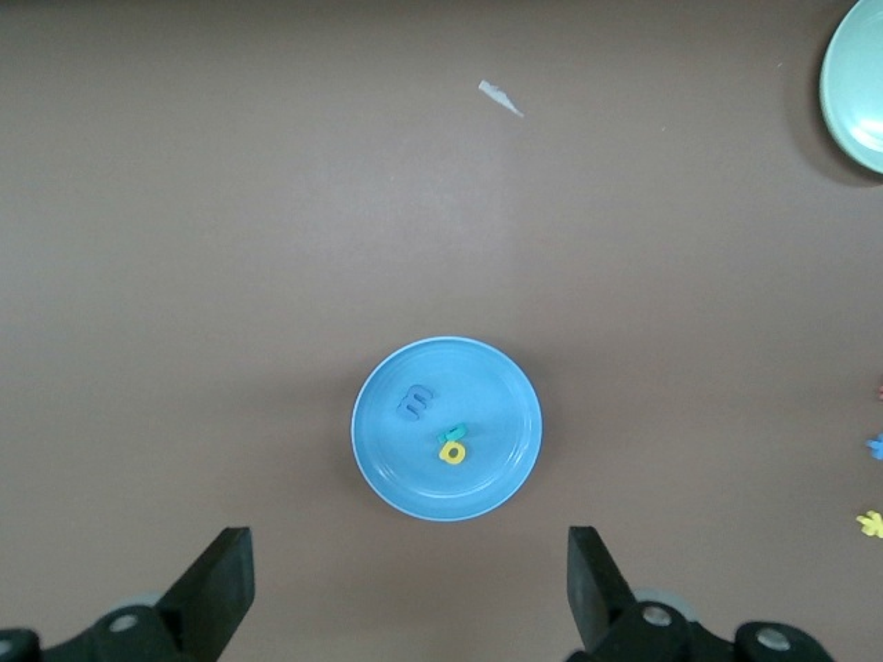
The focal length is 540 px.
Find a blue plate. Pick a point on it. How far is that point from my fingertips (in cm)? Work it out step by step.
Where the fingertips would meet: pixel (412, 539), depth: about 16.4 cm
Blue plate: pixel (439, 385), depth: about 56.8 cm
Forward = object depth - fingertip depth = 56.8 - 16.4 = 40.4 cm
Right of the fingertips: about 0.4 cm
Down from the fingertips: about -1.1 cm
Total distance = sqrt(forward^2 + right^2 + down^2) = sqrt(40.4^2 + 0.4^2 + (-1.1)^2) = 40.4 cm
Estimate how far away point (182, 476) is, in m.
0.570
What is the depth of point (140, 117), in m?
0.527
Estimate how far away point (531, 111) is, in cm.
54.6
